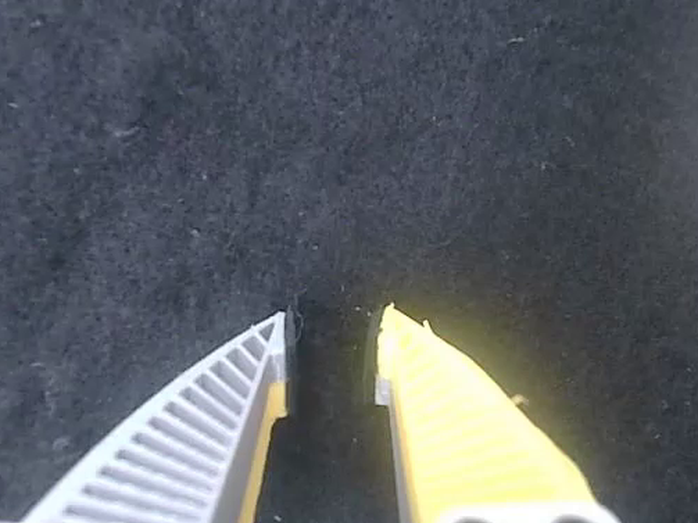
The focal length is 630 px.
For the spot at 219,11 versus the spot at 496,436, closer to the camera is the spot at 496,436.
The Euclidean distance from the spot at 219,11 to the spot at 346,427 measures 84 millimeters.
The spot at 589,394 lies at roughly 131 millimeters from the camera.
